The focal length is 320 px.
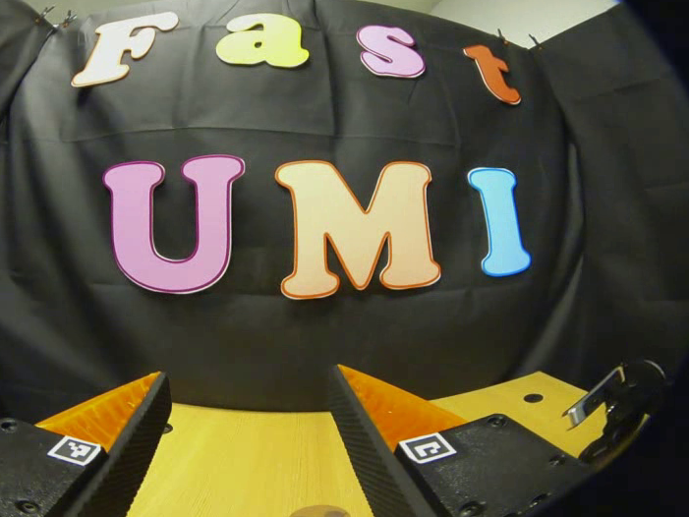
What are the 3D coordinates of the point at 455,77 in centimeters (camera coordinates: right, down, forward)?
(35.9, -54.4, 71.2)

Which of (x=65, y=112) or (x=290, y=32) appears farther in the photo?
(x=290, y=32)

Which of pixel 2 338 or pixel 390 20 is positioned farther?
pixel 390 20

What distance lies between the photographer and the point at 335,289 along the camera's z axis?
61.2 cm

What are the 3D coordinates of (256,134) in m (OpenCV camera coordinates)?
(-0.168, -0.288, 0.575)

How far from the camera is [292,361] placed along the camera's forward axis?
0.61 metres

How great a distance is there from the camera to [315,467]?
0.46 m

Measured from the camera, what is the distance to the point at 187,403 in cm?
57.9

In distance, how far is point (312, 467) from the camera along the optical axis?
462 millimetres

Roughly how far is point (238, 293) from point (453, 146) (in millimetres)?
600

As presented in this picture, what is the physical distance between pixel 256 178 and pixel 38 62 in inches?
33.54

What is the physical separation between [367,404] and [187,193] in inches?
22.73

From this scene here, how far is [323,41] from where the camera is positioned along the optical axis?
0.64m

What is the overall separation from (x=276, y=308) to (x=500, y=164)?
0.65 m

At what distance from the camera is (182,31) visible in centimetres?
54.9

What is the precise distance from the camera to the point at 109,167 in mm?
501

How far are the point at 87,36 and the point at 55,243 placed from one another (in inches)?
30.20

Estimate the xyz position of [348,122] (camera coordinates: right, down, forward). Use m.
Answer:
(0.025, -0.332, 0.632)

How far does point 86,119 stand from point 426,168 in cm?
79.5

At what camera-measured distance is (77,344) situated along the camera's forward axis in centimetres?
46.1
